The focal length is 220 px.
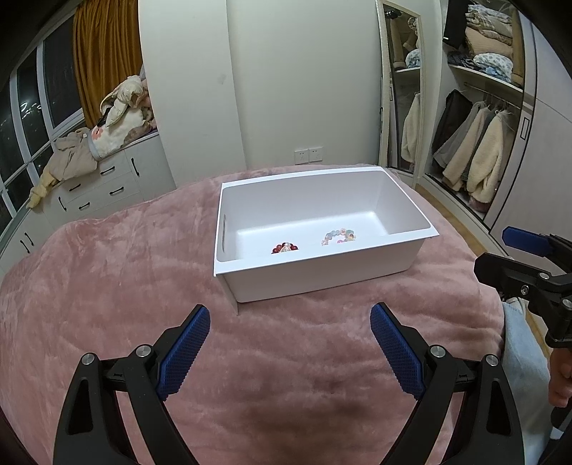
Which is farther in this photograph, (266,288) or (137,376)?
(266,288)

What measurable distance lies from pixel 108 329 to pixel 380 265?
0.454 metres

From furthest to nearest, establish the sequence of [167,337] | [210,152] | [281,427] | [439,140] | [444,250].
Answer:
[439,140] → [210,152] → [444,250] → [281,427] → [167,337]

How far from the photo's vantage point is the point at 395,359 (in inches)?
3.10

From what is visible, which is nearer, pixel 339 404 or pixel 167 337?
pixel 167 337

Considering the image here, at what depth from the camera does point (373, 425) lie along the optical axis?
17.6cm

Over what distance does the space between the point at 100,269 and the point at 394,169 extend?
7.306 ft

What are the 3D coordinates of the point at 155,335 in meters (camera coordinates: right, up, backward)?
(-0.199, -0.134, -0.269)

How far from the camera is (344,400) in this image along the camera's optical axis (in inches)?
8.14

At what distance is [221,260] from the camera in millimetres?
252

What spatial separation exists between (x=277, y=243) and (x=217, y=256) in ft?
0.509

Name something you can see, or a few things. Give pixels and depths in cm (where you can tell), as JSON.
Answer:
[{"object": "pale bracelet", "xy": [339, 236]}, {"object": "dark red bead bracelet", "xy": [284, 248]}, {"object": "white wall", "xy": [304, 89], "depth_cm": 94.0}, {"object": "pink blanket", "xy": [125, 272], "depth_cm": 34.7}, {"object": "white box", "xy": [322, 279], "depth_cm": 29.2}]

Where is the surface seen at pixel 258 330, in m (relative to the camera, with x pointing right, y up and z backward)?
(-0.039, -0.113, -0.282)

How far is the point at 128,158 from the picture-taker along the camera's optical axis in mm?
1045

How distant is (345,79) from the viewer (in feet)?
3.033

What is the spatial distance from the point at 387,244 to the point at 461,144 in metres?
1.518

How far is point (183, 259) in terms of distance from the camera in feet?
1.197

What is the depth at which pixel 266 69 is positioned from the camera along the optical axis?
2.667 feet
